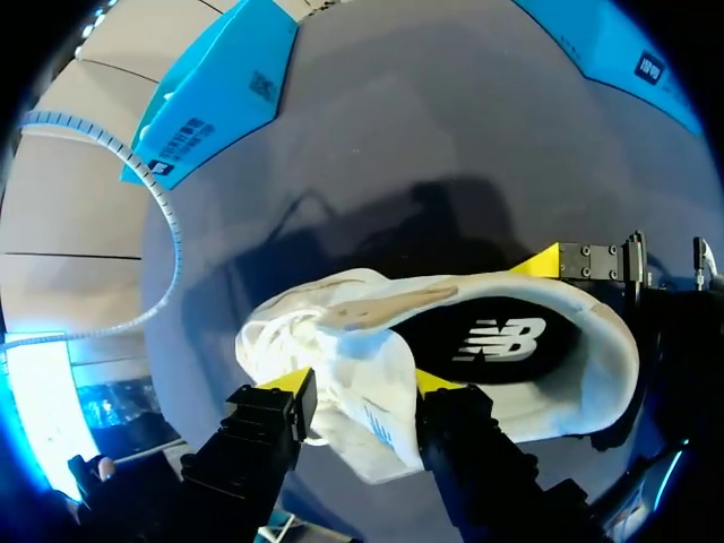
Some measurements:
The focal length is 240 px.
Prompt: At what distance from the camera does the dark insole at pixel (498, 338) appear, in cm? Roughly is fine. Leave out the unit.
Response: 12

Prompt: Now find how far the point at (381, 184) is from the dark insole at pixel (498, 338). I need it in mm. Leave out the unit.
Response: 155

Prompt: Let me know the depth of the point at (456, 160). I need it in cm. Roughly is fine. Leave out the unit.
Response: 17

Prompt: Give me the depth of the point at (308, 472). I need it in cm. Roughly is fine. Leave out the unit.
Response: 24

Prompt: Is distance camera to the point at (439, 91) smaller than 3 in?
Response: no

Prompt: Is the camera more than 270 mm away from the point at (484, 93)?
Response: no

